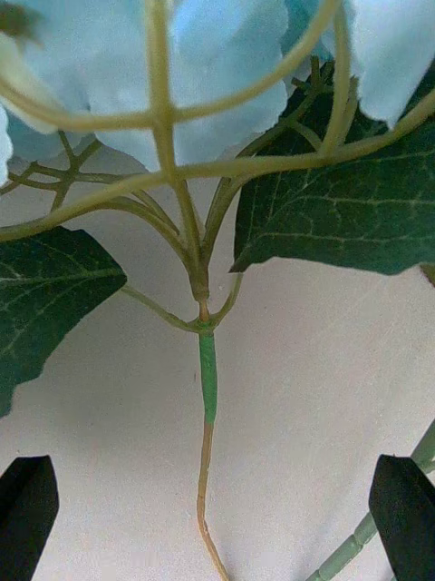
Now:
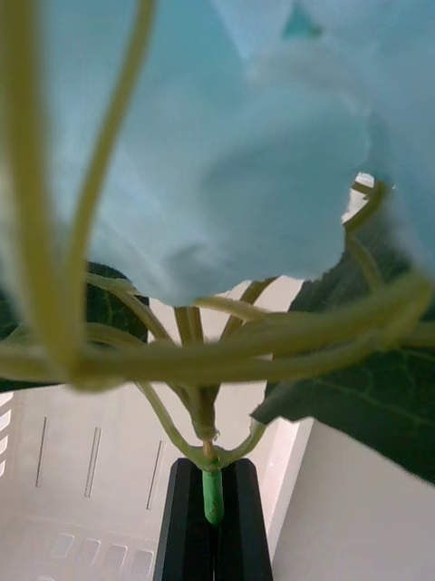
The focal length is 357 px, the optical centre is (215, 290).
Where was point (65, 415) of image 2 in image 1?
out of view
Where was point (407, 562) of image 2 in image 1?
out of view
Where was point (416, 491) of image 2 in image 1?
[247, 445]
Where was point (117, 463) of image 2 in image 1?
out of view
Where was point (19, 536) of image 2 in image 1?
out of view
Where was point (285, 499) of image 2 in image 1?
out of view
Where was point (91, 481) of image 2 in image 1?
out of view
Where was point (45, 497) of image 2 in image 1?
out of view
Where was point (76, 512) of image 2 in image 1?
out of view
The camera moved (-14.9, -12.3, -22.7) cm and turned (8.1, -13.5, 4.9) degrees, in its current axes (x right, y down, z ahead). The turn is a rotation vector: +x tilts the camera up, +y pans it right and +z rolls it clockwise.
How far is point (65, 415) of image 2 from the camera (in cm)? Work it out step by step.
In image 1: out of view, so can't triangulate
Depth by eye ≈ 31.8 cm
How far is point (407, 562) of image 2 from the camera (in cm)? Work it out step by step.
In image 1: out of view, so can't triangulate
Depth by eye ≈ 35.7 cm
